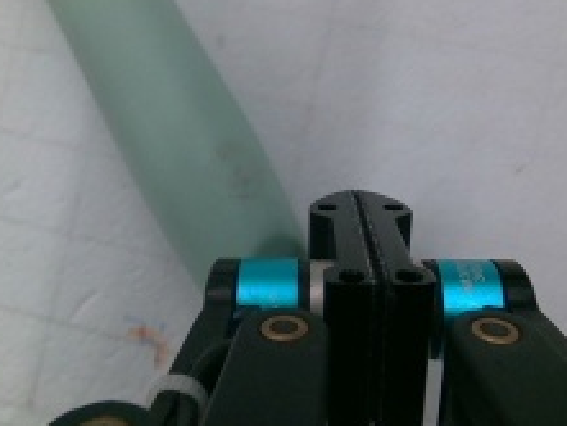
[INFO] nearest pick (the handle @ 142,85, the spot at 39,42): handle @ 142,85
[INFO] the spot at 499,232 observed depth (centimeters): 11.6
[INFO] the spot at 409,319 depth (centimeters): 7.3
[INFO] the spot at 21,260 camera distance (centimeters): 12.9
